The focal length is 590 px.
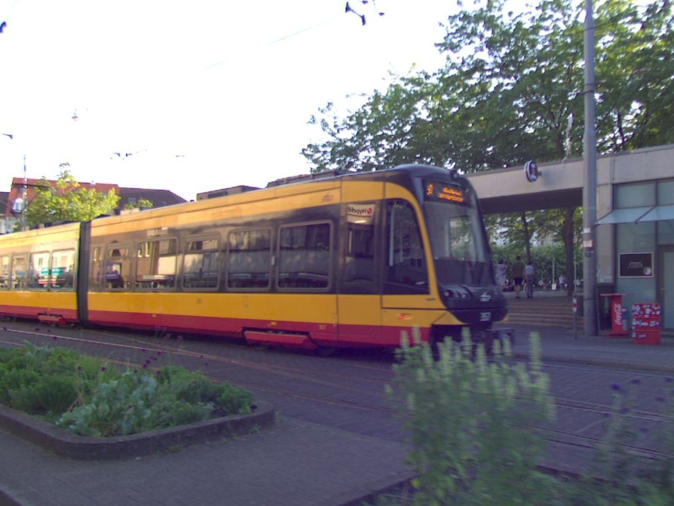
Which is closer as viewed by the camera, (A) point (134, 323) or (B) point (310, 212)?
(B) point (310, 212)

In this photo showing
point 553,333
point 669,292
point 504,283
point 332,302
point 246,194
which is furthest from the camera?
point 553,333

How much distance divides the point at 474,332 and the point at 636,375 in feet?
8.52

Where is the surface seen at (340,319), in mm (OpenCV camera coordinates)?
(72, 1132, 10252)

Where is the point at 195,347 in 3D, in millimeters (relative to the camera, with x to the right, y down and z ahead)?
(-3239, 2112, 13655)

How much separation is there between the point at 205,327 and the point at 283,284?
2.83 metres

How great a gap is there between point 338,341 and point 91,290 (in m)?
10.3

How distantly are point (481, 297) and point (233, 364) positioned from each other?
174 inches

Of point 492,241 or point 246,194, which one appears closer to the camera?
point 492,241

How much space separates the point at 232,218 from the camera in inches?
497

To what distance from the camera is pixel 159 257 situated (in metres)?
19.1

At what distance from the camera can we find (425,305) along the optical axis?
9220 millimetres

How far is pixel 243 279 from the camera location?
1247 cm

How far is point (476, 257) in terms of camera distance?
9239mm

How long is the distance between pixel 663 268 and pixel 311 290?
949 cm

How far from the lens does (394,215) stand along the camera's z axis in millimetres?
11779

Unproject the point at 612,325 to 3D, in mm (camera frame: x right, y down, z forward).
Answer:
(7119, 1813, 14698)

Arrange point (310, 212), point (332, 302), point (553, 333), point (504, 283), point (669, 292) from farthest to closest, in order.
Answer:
1. point (553, 333)
2. point (669, 292)
3. point (310, 212)
4. point (332, 302)
5. point (504, 283)

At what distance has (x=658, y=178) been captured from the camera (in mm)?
14600

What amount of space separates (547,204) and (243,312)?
1277 cm

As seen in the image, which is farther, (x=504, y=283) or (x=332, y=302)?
(x=332, y=302)

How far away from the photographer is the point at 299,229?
37.1 ft

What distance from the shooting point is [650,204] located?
14752mm
